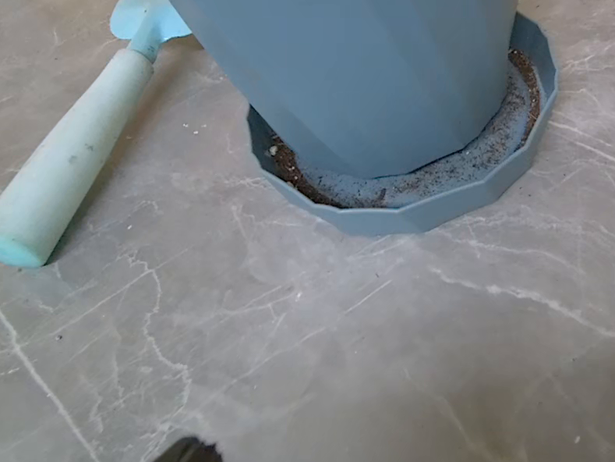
the spot at pixel x=253, y=55 z-depth	17.0 centimetres
the spot at pixel x=464, y=428 z-depth	16.1 centimetres
the spot at pixel x=270, y=112 z-depth	20.0 centimetres
the spot at pixel x=337, y=286 z-depth	20.4 centimetres
the spot at pixel x=258, y=93 z-depth	19.0 centimetres
the spot at pixel x=550, y=322 z-depth	16.6 centimetres
